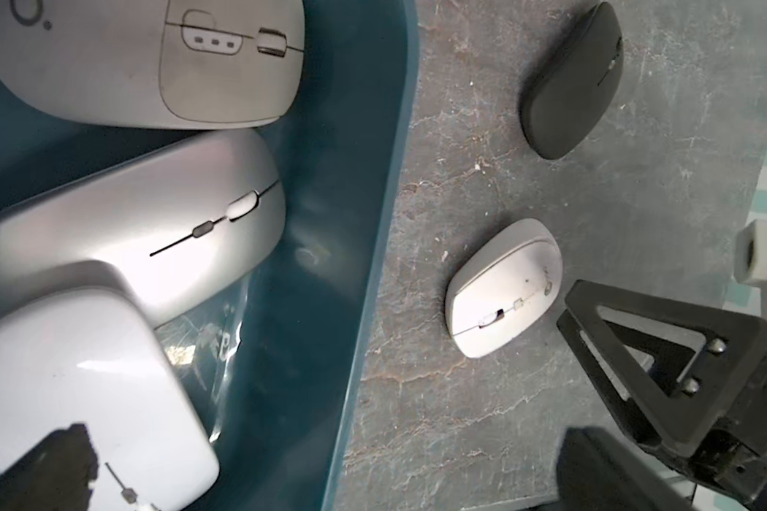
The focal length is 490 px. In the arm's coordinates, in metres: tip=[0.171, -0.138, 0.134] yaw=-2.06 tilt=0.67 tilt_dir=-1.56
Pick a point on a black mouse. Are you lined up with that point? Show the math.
Black mouse: pixel (571, 82)
Spot straight below the gripper: (163, 300)
Error right in the picture ≈ 0.260 m
Error up in the picture ≈ 0.073 m
Picture right, in the arm's axes = (cos(yaw), sin(yaw)) = (cos(-2.06), sin(-2.06)) = (-0.470, -0.883)
Picture up, in the arm's axes = (-sin(yaw), cos(yaw)) = (0.883, -0.470)
Move = error right × picture right + error up × picture up = 0.260 × (-0.470, -0.883) + 0.073 × (0.883, -0.470) = (-0.058, -0.264) m
Target = tip + move = (0.171, -0.138) + (-0.058, -0.264) = (0.113, -0.402) m
Distance to move = √((-0.058)² + (-0.264)²) = 0.270 m
Lined up (within 0.02 m)? 0.270 ≥ 0.02, so no
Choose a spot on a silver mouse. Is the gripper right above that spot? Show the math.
Silver mouse: pixel (133, 228)
Spot straight below the gripper: (163, 300)
Error right in the picture ≈ -0.009 m
Error up in the picture ≈ 0.026 m
Picture right, in the arm's axes = (cos(yaw), sin(yaw)) = (cos(-2.06), sin(-2.06)) = (-0.470, -0.883)
Picture up, in the arm's axes = (-sin(yaw), cos(yaw)) = (0.883, -0.470)
Move = error right × picture right + error up × picture up = -0.009 × (-0.470, -0.883) + 0.026 × (0.883, -0.470) = (0.027, -0.004) m
Target = tip + move = (0.171, -0.138) + (0.027, -0.004) = (0.198, -0.142) m
Distance to move = √(0.027² + (-0.004)²) = 0.027 m
Lined up (within 0.02 m)? 0.027 ≥ 0.02, so no
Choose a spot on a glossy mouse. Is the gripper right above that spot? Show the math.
Glossy mouse: pixel (78, 388)
Spot straight below the gripper: (163, 300)
Error right in the picture ≈ -0.030 m
Error up in the picture ≈ -0.020 m
Picture right, in the arm's axes = (cos(yaw), sin(yaw)) = (cos(-2.06), sin(-2.06)) = (-0.470, -0.883)
Picture up, in the arm's axes = (-sin(yaw), cos(yaw)) = (0.883, -0.470)
Move = error right × picture right + error up × picture up = -0.030 × (-0.470, -0.883) + (-0.020) × (0.883, -0.470) = (-0.004, 0.036) m
Target = tip + move = (0.171, -0.138) + (-0.004, 0.036) = (0.167, -0.102) m
Distance to move = √((-0.004)² + 0.036²) = 0.036 m
Lined up (within 0.02 m)? 0.036 ≥ 0.02, so no
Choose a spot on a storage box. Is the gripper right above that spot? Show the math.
Storage box: pixel (374, 184)
Spot straight below the gripper: (163, 300)
Error right in the picture ≈ 0.068 m
Error up in the picture ≈ 0.036 m
Picture right, in the arm's axes = (cos(yaw), sin(yaw)) = (cos(-2.06), sin(-2.06)) = (-0.470, -0.883)
Picture up, in the arm's axes = (-sin(yaw), cos(yaw)) = (0.883, -0.470)
Move = error right × picture right + error up × picture up = 0.068 × (-0.470, -0.883) + 0.036 × (0.883, -0.470) = (0.000, -0.077) m
Target = tip + move = (0.171, -0.138) + (0.000, -0.077) = (0.171, -0.215) m
Distance to move = √(0.000² + (-0.077)²) = 0.077 m
Lined up (within 0.02 m)? 0.077 ≥ 0.02, so no
